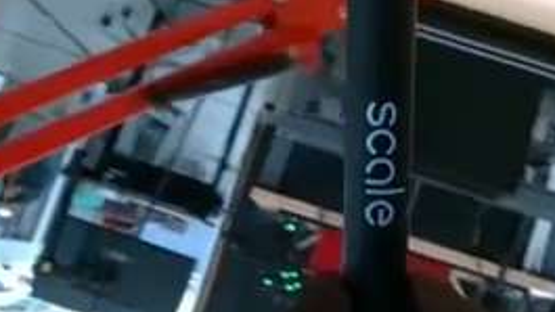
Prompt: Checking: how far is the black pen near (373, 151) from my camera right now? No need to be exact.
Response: 9 centimetres

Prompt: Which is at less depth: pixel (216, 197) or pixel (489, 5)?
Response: pixel (489, 5)

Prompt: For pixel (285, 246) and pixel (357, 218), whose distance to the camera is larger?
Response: pixel (285, 246)

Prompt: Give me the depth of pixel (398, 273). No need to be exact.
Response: 9 centimetres

